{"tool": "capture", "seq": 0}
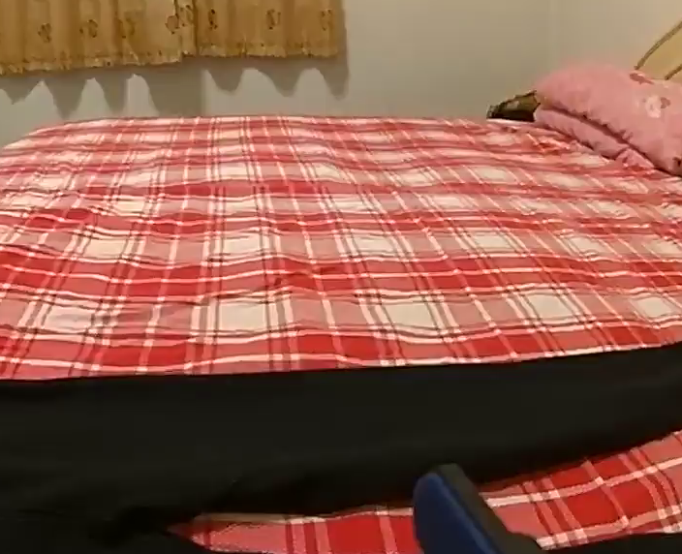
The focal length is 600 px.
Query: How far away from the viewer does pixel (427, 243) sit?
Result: 0.749 meters
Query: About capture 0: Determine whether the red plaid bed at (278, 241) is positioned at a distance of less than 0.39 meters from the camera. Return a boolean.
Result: false
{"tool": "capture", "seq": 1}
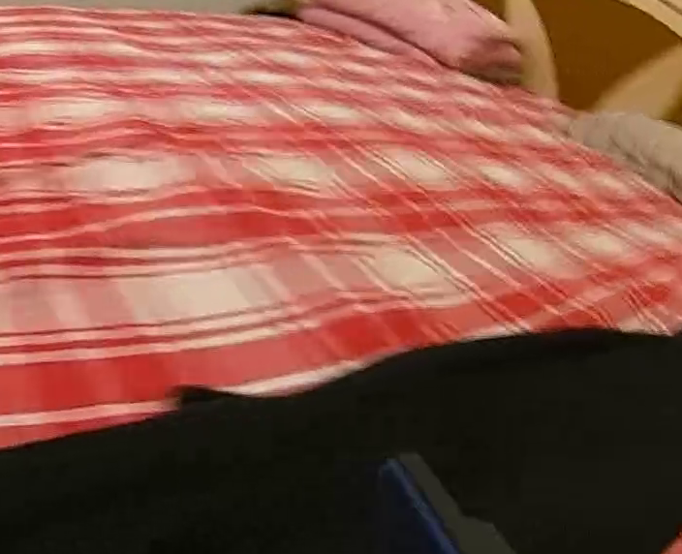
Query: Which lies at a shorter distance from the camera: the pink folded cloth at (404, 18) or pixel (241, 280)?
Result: pixel (241, 280)
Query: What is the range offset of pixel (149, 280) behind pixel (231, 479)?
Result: 0.120 meters
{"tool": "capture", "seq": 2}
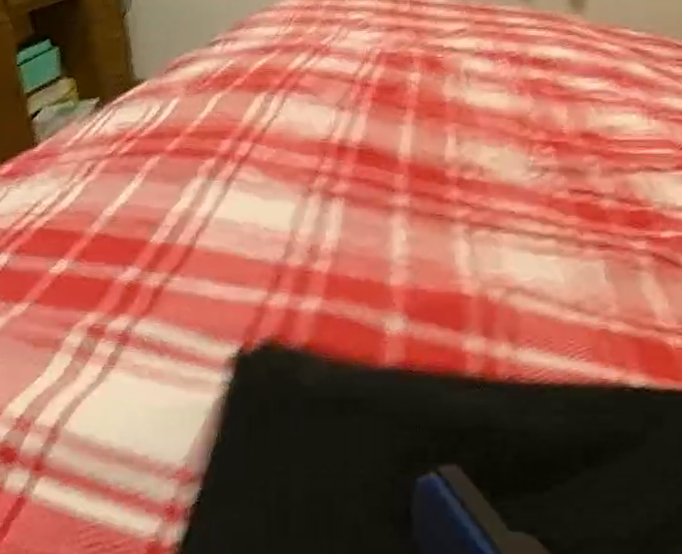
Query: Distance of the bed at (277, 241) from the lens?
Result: 0.304 meters
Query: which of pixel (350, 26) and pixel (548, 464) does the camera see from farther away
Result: pixel (350, 26)
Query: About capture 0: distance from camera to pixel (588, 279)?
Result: 0.692 meters
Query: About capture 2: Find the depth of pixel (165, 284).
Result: 0.259 meters
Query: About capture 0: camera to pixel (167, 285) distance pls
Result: 0.591 meters
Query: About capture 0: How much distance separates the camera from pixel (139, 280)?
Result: 0.596 meters
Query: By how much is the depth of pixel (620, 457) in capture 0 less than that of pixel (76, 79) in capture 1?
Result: 0.233 meters
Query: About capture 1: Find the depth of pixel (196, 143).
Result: 0.536 meters
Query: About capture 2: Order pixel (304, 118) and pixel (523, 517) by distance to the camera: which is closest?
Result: pixel (523, 517)
